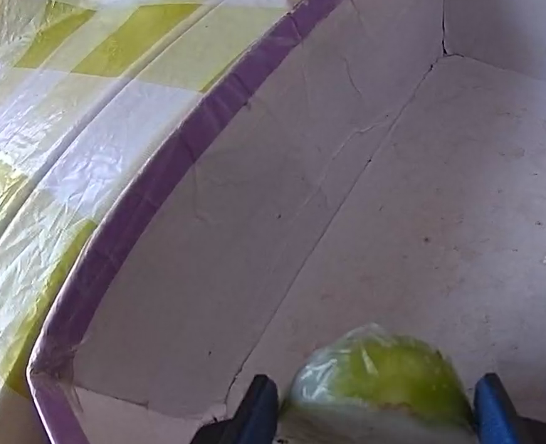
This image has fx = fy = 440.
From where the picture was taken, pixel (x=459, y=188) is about 224 millimetres away.
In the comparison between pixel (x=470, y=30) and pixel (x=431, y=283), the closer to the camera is pixel (x=431, y=283).
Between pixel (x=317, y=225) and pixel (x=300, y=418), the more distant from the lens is pixel (x=317, y=225).
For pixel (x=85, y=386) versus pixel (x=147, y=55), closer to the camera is pixel (x=85, y=386).
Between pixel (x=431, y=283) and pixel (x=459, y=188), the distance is 60 millimetres.
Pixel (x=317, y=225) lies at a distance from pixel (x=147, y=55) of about 120 millimetres.
